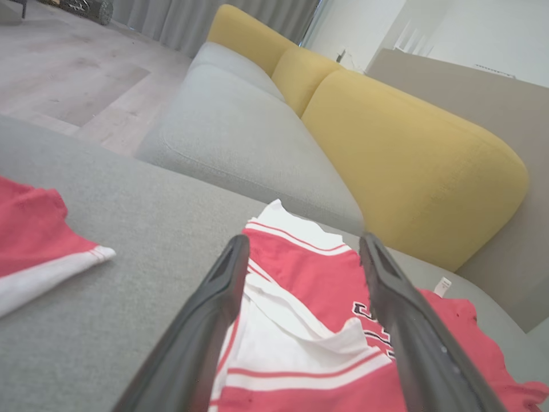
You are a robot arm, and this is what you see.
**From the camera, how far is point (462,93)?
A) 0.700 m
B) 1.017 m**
B

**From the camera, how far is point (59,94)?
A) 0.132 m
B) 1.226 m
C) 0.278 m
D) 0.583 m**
B

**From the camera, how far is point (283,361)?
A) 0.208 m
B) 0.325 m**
A

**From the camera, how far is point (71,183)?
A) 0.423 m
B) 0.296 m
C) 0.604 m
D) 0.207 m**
B

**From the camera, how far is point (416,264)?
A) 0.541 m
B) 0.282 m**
A

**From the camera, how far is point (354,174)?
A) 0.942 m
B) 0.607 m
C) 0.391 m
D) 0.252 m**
A

